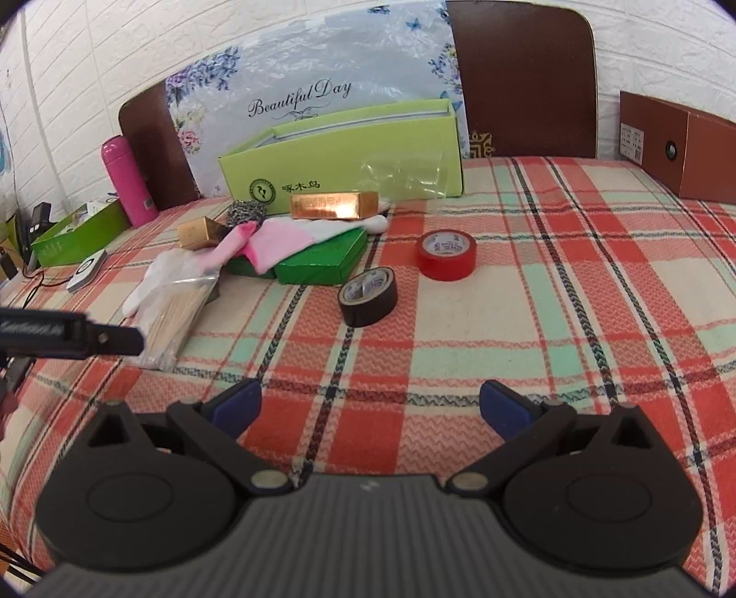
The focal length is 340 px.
camera to the black tape roll at column 368, row 297 distance pls
Answer:
8.6 in
Does the black tape roll at column 368, row 297 measure less than 4 in from side to side?
Answer:
yep
From this vantage point, how far off is the red tape roll at column 445, row 255?
Answer:
9.5 in
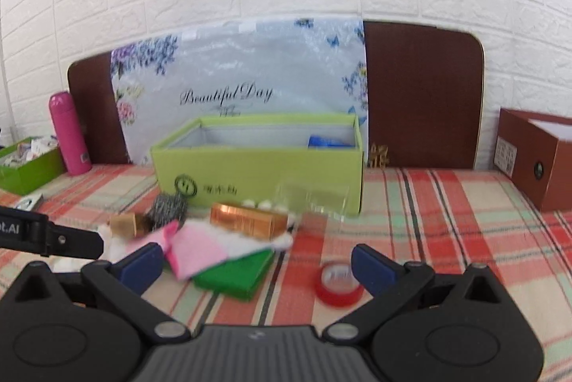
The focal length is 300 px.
camera to the red tape roll distance pls
Answer:
9.4 in
From this vantage point, how far off is the steel scrubber?
Answer:
13.9 in
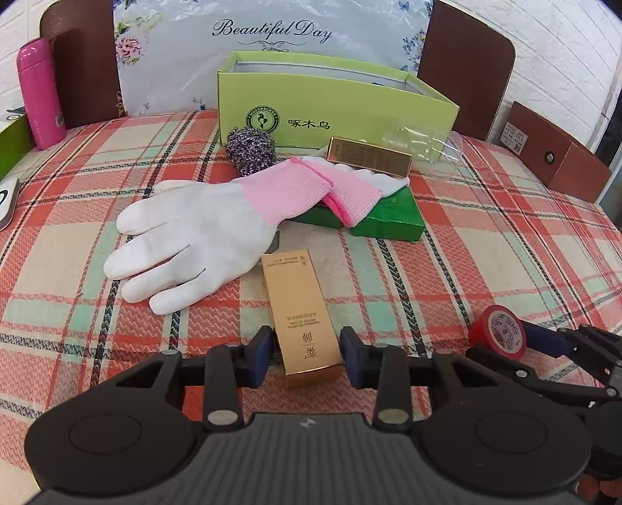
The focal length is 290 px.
camera to the open light-green box distance pls
Answer:
10.7 in
From this vantage point, how far off is the long gold carton?
Answer:
5.8 in
